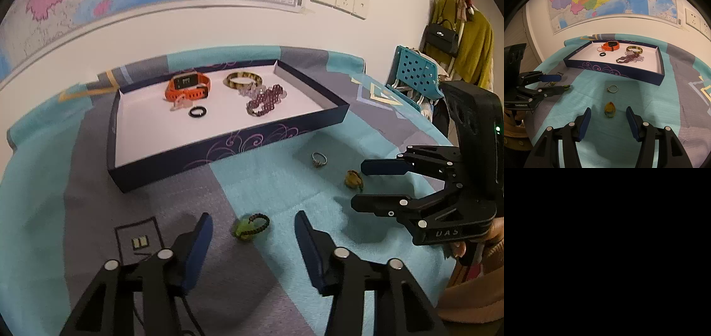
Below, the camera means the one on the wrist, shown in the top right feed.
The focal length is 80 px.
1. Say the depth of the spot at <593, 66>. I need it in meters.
0.194 meters.
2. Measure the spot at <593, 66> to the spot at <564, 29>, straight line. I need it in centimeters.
56.2 centimeters.
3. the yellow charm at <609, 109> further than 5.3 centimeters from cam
Yes.
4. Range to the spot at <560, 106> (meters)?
0.146 meters.
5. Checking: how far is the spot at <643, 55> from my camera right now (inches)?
9.0 inches.
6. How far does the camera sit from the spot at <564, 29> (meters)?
0.419 meters.
